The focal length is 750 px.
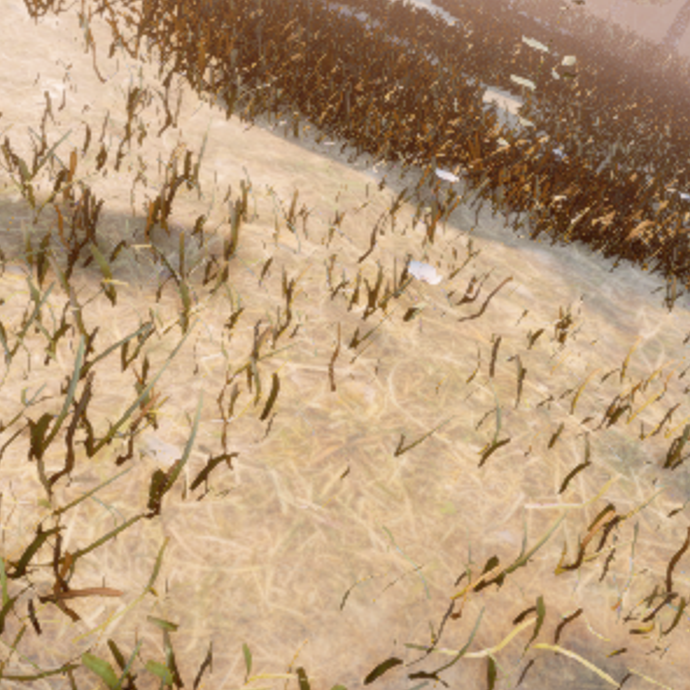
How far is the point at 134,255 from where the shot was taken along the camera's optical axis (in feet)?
14.2

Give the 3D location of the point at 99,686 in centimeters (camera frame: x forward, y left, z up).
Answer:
(218, 66, -95)

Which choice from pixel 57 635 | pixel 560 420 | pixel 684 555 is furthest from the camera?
pixel 560 420

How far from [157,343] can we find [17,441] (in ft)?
2.91

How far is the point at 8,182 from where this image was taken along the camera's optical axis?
4.56 meters

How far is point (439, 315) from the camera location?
4609 millimetres

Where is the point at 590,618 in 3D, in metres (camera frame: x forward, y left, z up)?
(3.00, -1.04, -1.15)

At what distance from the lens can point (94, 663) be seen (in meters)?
2.10

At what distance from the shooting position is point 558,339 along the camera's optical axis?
187 inches

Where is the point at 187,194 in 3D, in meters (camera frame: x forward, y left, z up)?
(5.00, 0.98, 0.97)

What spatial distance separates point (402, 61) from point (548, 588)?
23.7 feet

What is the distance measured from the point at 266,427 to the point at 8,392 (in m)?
1.04

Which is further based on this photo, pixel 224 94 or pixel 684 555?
pixel 224 94

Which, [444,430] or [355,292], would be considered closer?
[444,430]

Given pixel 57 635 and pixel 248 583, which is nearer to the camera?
pixel 57 635

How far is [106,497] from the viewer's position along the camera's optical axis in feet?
9.45

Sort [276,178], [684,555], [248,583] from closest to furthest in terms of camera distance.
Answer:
1. [248,583]
2. [684,555]
3. [276,178]

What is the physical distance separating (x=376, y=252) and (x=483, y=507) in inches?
87.8

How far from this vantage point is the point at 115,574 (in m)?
2.63

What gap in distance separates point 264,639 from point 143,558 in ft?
1.68

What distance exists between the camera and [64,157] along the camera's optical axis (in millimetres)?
4939

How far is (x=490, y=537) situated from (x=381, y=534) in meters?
0.51

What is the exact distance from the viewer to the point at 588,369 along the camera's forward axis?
4.58 meters
